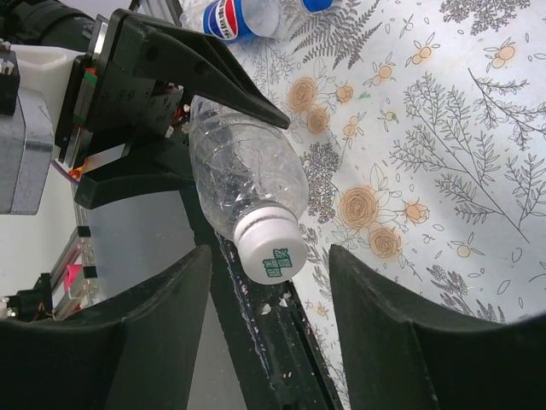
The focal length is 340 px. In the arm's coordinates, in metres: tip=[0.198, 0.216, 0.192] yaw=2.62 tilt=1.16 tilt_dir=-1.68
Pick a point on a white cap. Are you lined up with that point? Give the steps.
White cap: at (270, 243)
Going straight down, the gripper lands at: (270, 251)
Offset right in the image ≈ 0.007 m
Offset up in the image ≈ 0.003 m
Image right, in the arm's axes = (cos(yaw), sin(yaw)) = (cos(2.62), sin(2.62)) = (-0.867, 0.498)
Image up, in the arm's axes = (-sin(yaw), cos(yaw)) = (-0.498, -0.867)
Move = offset right × image right + offset up × image up = 0.007 × (-0.867, 0.498) + 0.003 × (-0.498, -0.867) = (-0.008, 0.001) m
Target = tip + move = (0.198, 0.216) + (-0.008, 0.001) = (0.190, 0.217) m
Distance to move = √((-0.008)² + 0.001²) = 0.008 m
Lined up (within 0.02 m)? 0.008 < 0.02, so yes
